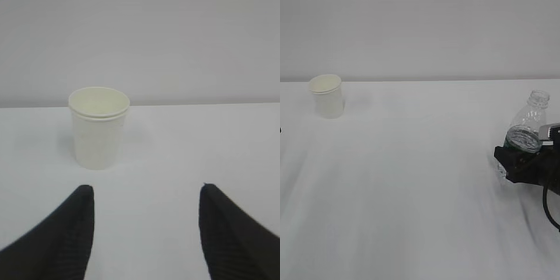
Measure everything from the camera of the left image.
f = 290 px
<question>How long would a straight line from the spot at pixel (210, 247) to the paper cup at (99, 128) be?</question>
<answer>229 mm</answer>
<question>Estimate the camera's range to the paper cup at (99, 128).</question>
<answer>316 mm</answer>
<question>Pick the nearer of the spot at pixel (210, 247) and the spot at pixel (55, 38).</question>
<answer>the spot at pixel (210, 247)</answer>
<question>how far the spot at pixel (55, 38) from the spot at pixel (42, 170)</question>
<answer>214 mm</answer>
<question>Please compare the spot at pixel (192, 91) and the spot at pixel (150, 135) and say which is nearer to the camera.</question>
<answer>the spot at pixel (150, 135)</answer>
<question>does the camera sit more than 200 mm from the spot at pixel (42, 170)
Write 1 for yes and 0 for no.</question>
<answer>1</answer>
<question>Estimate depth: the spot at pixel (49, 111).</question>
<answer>471 mm</answer>
